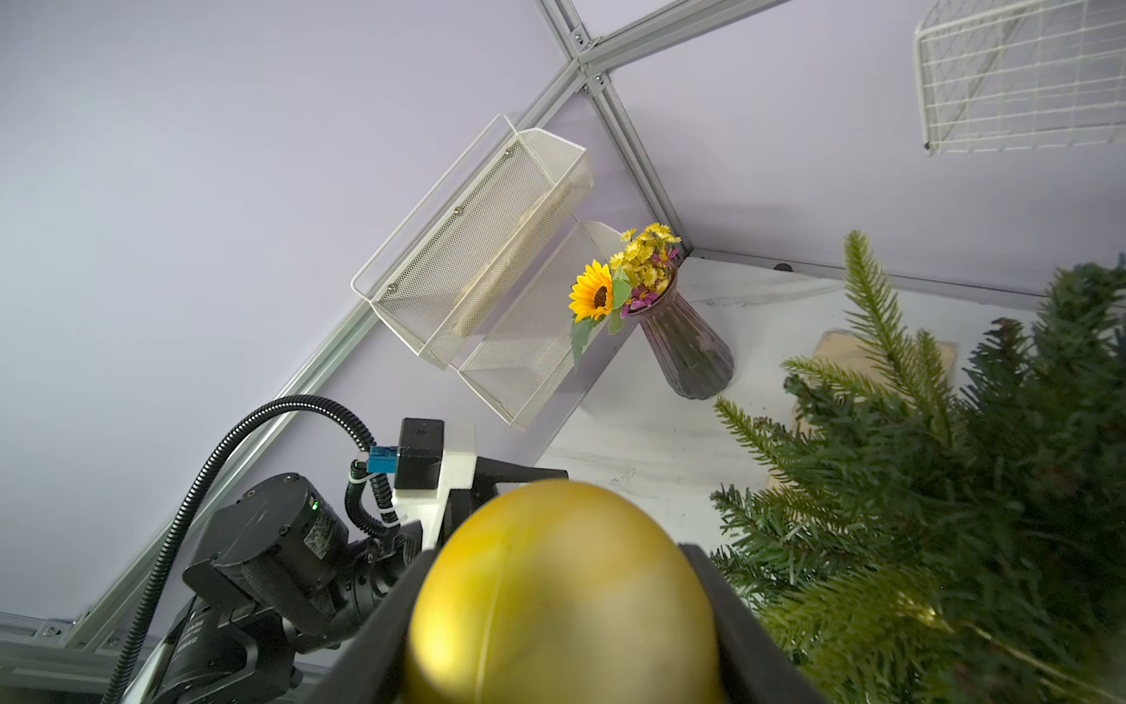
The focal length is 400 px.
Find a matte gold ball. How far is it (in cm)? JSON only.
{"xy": [565, 609], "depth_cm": 6.5}
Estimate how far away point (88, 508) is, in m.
0.46
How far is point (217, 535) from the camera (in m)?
0.23
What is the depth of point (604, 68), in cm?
60.4
